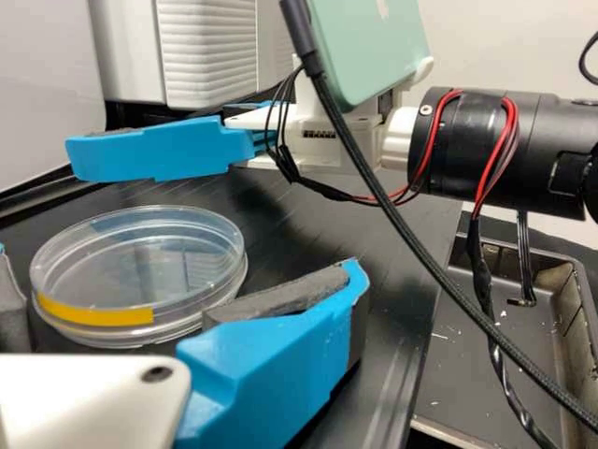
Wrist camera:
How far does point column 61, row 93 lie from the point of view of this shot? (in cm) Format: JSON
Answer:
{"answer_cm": 33.8}
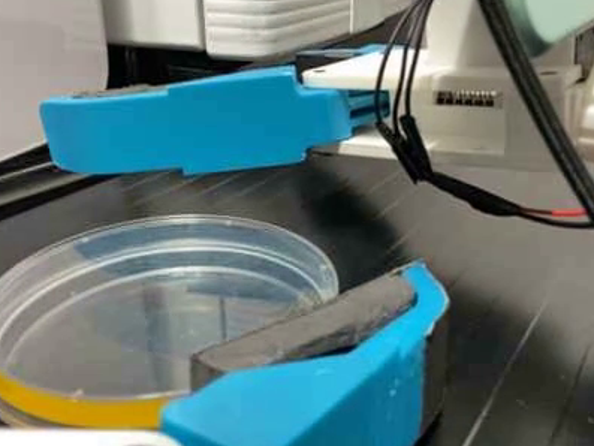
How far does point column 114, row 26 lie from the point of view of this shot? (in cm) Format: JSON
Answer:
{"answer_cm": 43.3}
